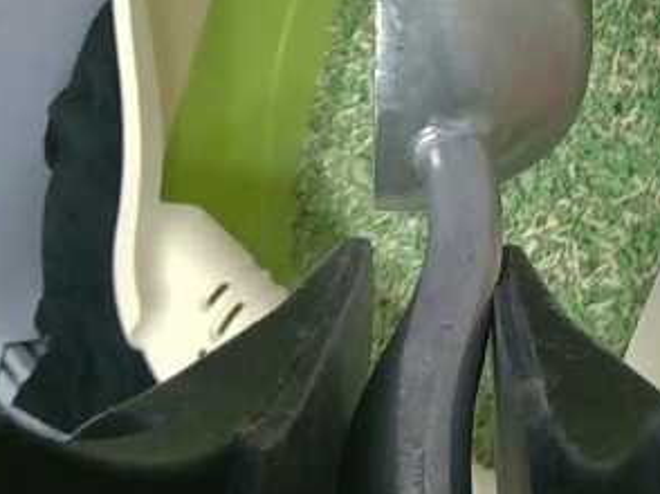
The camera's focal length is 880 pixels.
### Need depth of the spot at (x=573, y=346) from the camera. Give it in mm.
97 mm

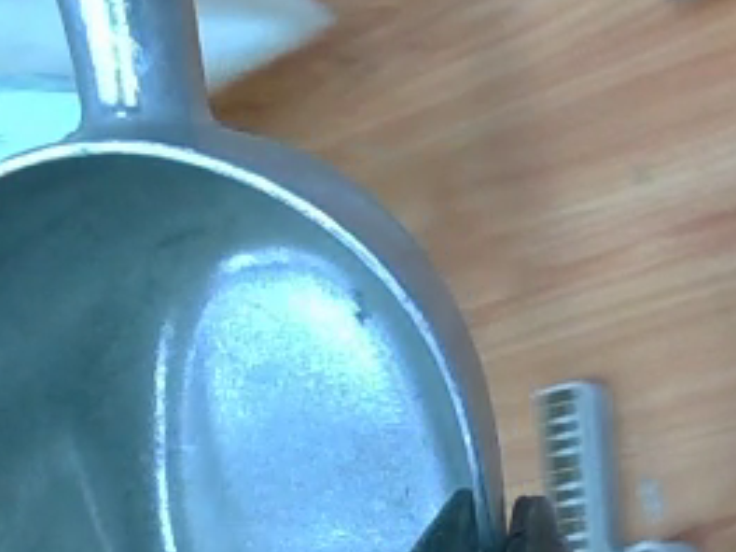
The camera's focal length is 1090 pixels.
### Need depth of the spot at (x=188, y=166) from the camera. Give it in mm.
129 mm

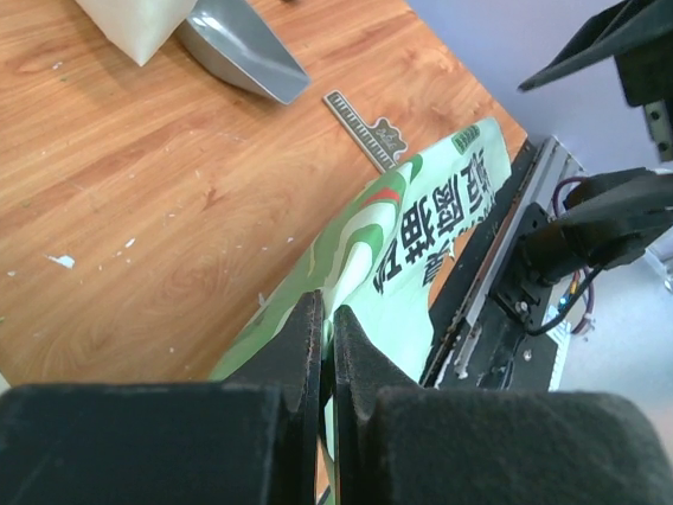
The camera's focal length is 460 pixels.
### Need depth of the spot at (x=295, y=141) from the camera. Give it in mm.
438 mm

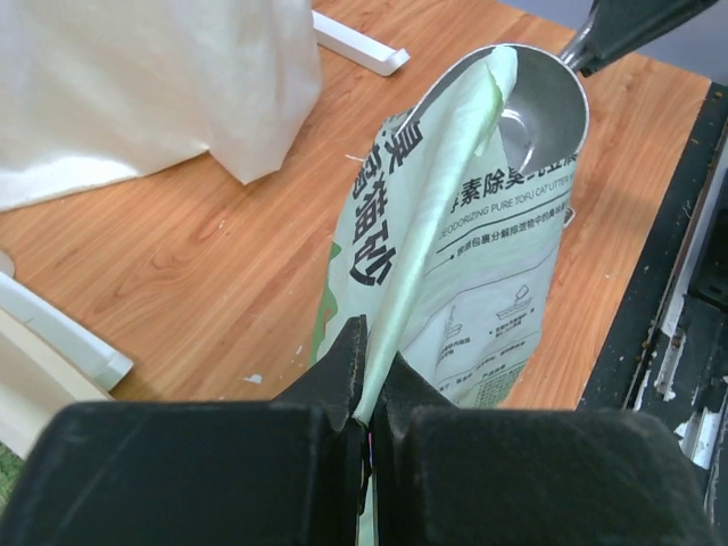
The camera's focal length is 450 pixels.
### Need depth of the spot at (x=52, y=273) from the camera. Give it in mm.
395 mm

